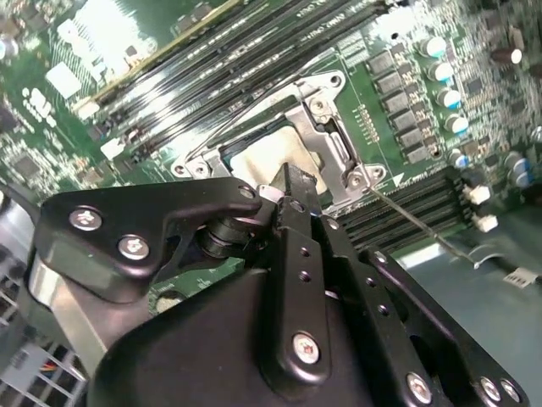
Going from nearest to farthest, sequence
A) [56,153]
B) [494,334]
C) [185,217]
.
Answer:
[185,217] < [494,334] < [56,153]

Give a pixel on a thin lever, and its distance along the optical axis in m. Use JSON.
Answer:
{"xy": [415, 222], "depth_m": 0.199}

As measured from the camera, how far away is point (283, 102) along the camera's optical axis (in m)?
0.169

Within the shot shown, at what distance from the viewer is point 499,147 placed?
0.592ft

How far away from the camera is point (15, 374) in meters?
0.214

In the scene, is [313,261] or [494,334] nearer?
[313,261]

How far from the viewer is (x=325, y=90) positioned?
163 mm

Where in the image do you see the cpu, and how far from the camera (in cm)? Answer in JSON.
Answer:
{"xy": [252, 160], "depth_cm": 17.6}

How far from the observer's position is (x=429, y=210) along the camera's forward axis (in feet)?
0.642

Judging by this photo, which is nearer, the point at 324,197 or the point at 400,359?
the point at 400,359

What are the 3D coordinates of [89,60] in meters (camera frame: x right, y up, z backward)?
(-0.087, 0.068, -0.160)

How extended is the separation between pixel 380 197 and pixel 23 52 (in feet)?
0.640

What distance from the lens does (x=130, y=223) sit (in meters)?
0.078

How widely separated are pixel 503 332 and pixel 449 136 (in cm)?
9.9

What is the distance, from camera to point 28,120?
0.573ft

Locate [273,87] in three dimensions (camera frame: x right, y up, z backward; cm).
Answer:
(0.2, 5.6, -16.5)

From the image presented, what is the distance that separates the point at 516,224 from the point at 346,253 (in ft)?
0.465

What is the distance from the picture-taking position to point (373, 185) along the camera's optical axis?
19.1 cm

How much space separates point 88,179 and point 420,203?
0.625 ft
